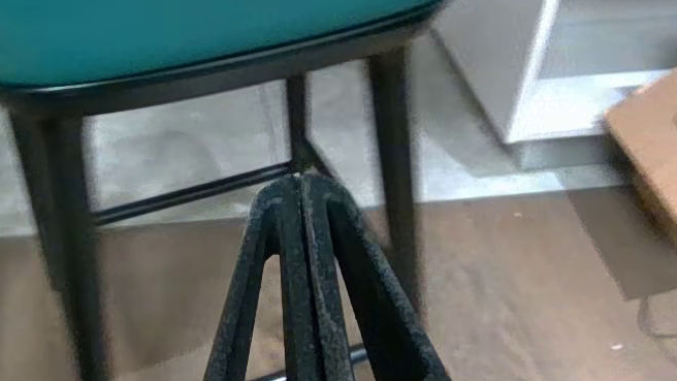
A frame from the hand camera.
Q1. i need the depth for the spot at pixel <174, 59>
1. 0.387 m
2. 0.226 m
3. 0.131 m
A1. 1

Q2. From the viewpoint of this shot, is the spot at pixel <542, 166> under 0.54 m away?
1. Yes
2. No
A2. 2

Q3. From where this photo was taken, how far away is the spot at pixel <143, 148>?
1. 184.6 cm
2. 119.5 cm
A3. 2

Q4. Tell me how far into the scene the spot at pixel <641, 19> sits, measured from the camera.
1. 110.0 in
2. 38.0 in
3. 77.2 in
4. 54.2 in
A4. 4

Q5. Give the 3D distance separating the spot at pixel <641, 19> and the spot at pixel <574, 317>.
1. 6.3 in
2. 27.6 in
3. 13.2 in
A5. 2

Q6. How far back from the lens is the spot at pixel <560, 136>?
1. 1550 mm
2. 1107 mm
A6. 2

